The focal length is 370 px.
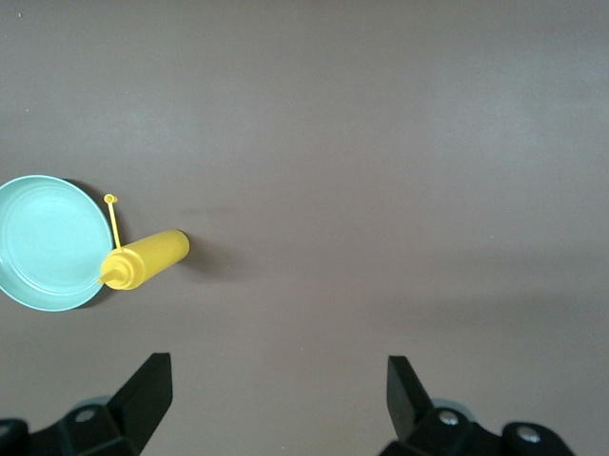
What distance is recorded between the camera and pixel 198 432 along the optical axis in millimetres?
576

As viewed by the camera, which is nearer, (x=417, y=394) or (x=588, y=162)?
(x=417, y=394)

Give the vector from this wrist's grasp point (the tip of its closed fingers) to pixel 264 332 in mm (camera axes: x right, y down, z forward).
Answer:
(-52, 92, 380)

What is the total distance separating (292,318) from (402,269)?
0.17m

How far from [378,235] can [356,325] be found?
0.14 meters

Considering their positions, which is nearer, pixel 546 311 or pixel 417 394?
pixel 417 394

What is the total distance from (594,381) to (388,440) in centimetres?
30.9

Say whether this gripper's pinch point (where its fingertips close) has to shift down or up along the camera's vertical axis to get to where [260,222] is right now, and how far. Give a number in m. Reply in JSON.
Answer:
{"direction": "up", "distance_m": 0.069}

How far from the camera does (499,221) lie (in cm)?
50.2

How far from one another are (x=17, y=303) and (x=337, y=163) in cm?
53.2

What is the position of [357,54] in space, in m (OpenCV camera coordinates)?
(0.066, -0.231, 0.483)

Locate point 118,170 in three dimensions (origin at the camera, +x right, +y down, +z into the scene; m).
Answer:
(-0.269, -0.085, 0.523)

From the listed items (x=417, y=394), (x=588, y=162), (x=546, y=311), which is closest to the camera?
(x=417, y=394)

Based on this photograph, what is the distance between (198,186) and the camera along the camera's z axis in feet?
1.70

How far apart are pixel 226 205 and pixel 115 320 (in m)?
0.25

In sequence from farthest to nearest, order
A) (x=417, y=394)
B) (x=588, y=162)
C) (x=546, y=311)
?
(x=546, y=311)
(x=588, y=162)
(x=417, y=394)

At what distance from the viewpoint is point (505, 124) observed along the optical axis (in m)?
0.48

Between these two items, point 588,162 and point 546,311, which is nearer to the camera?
point 588,162

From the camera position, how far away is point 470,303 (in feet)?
1.71

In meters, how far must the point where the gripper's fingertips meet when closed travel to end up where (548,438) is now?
0.10

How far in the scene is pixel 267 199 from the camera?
0.52 meters

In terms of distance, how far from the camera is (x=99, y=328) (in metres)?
0.56

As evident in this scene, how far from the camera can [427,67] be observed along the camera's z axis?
1.574ft

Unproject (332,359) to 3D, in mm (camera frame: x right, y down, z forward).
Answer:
(38, 193, 544)

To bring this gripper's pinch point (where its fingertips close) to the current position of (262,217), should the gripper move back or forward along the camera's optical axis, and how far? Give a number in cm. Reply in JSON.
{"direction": "forward", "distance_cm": 35.5}

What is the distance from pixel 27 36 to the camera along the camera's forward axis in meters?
0.50

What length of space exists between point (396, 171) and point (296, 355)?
0.30 m
